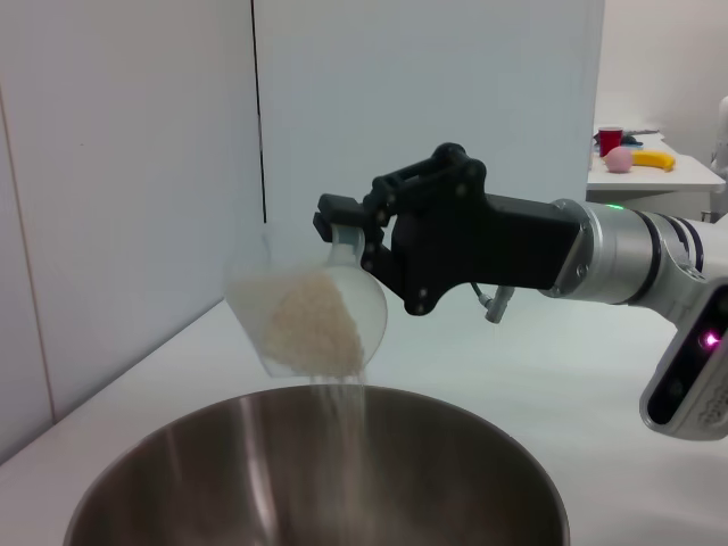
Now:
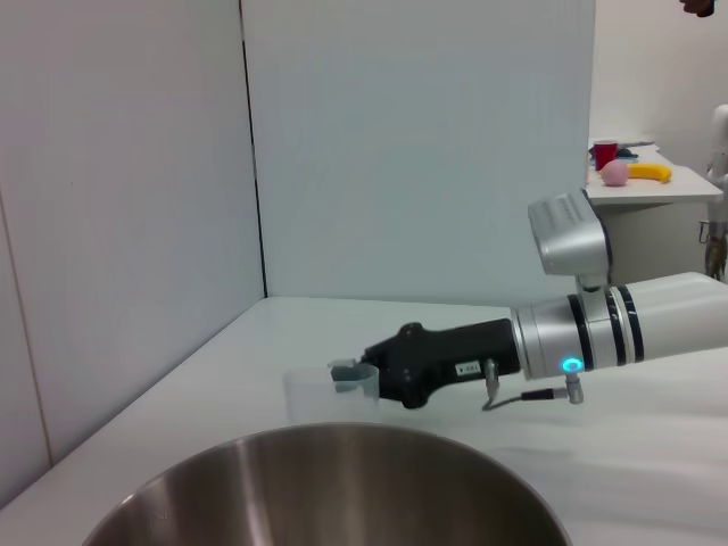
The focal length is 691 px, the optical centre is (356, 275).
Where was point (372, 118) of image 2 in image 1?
[379, 93]
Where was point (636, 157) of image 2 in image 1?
[640, 145]
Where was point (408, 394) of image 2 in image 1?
moved
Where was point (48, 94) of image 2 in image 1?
[59, 54]
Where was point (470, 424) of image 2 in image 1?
[467, 396]
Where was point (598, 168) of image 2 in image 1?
[603, 155]
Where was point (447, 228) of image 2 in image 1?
hidden
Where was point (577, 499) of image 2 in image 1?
[570, 469]
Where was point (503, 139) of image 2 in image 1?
[509, 117]
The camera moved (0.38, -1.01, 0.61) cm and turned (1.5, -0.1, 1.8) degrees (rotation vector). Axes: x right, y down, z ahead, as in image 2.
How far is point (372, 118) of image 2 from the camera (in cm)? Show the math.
Same point in image 1: (379, 93)
Lens distortion: small
Corrected for the turn = (379, 93) rotated by (-1.5, 0.1, -1.8) degrees = (375, 112)
Disparity in y = 112 - 118 = -6 px, too small to triangulate
Depth ~ 81.5 cm
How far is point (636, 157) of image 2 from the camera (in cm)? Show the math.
Same point in image 1: (640, 145)
Lens distortion: small
Corrected for the turn = (640, 145) rotated by (-1.5, 0.1, -1.8) degrees = (636, 155)
Disparity in y = 155 - 157 = -2 px, too small to triangulate
Depth ~ 206.0 cm
